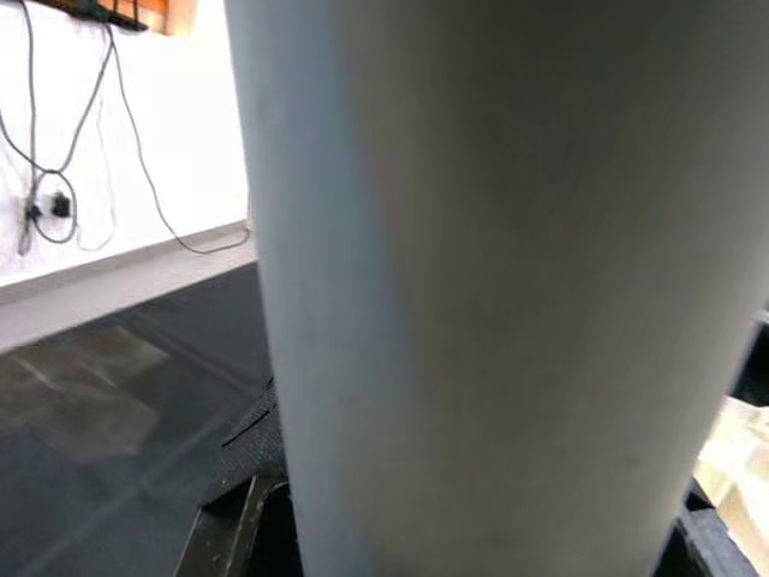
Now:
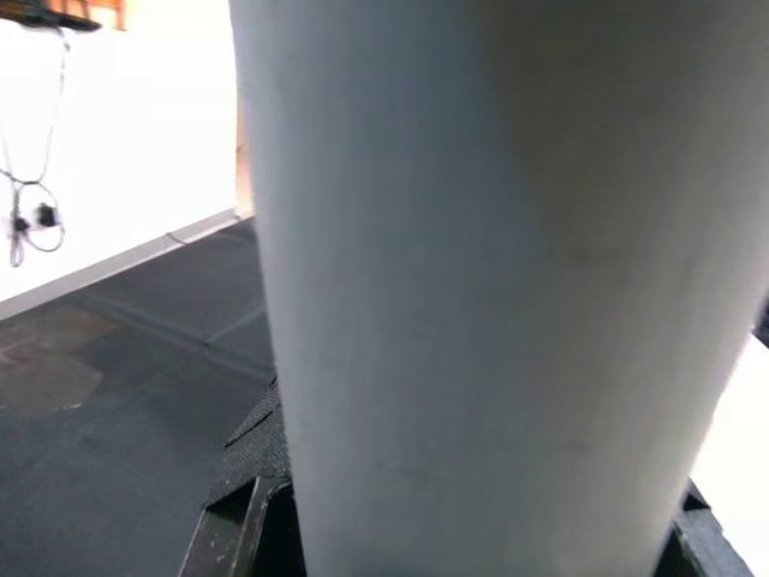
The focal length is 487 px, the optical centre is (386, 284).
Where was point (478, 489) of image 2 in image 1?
out of view
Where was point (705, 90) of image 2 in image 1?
out of view
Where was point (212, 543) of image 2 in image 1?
on the gripper
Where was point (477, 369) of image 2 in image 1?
out of view
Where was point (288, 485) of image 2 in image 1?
on the gripper
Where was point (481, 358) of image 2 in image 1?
out of view
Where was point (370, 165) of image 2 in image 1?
out of view
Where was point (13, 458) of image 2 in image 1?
[65, 514]
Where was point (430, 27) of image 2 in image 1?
out of view
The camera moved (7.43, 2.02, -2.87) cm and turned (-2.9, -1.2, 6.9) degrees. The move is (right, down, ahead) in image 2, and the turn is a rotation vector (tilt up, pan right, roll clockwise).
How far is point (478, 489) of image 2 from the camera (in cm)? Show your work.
Same point in image 1: out of view, so can't triangulate
Depth ≈ 4.8 cm
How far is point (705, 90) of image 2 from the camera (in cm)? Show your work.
Same point in image 1: out of view, so can't triangulate
Depth ≈ 3.3 cm
